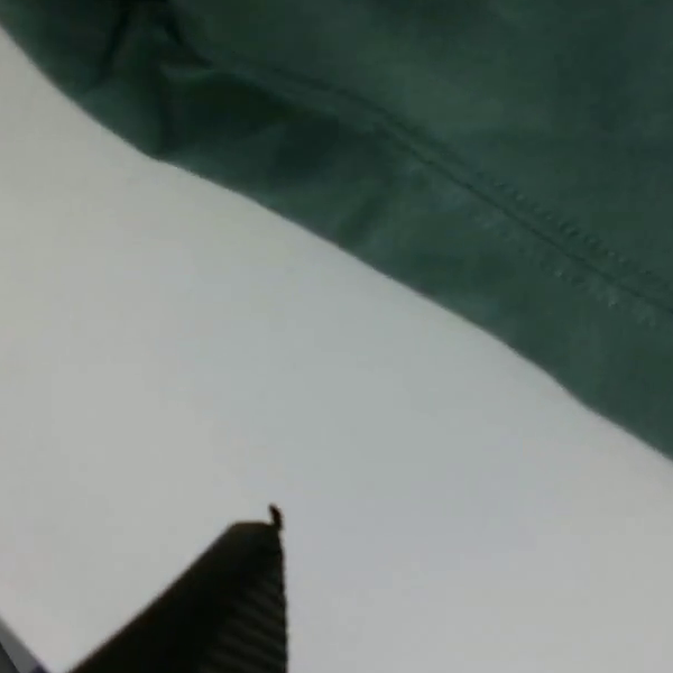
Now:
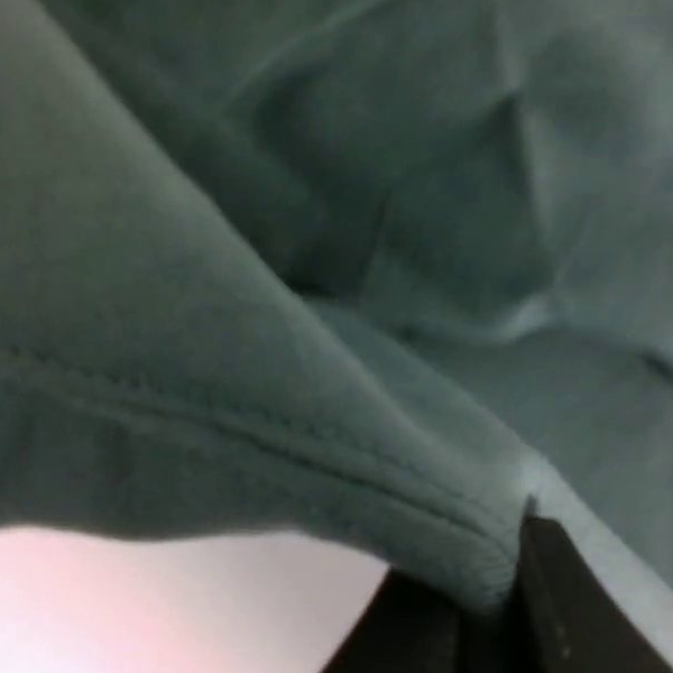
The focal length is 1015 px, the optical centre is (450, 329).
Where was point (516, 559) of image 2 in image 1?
on the gripper
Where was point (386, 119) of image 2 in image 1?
out of view
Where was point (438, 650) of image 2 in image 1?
on the gripper
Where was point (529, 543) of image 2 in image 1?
on the gripper
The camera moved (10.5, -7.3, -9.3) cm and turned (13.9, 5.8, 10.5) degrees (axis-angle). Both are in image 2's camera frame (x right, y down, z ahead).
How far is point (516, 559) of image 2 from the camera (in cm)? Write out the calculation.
In image 1: it moves with the camera, so can't triangulate
Depth by eye: about 10.2 cm
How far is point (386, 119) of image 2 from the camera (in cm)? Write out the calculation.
In image 1: out of view, so can't triangulate
Depth by eye: about 25.9 cm
